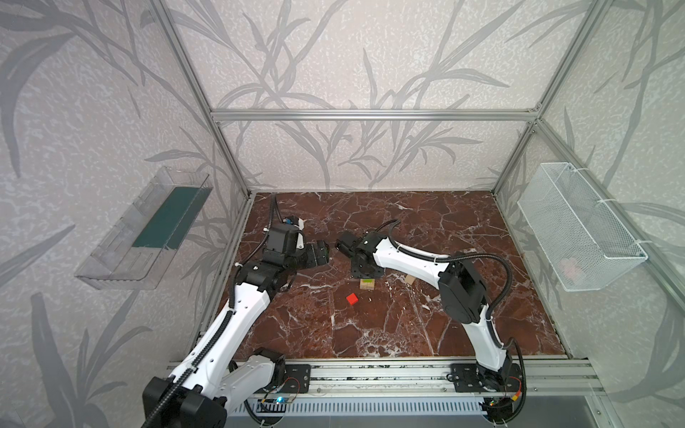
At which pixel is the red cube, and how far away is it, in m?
(352, 298), 0.903 m
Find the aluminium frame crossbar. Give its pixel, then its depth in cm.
(217, 115), 95.5 cm
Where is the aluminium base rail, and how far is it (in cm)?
(386, 377), 76.6 cm
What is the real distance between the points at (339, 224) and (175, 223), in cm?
59.9
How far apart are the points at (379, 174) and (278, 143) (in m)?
0.459
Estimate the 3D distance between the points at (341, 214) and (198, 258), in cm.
56.3
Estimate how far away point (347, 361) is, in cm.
79.5
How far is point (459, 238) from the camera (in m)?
1.077
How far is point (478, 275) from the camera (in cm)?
56.5
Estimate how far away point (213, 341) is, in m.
0.429
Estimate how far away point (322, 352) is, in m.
0.804
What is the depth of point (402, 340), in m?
0.824
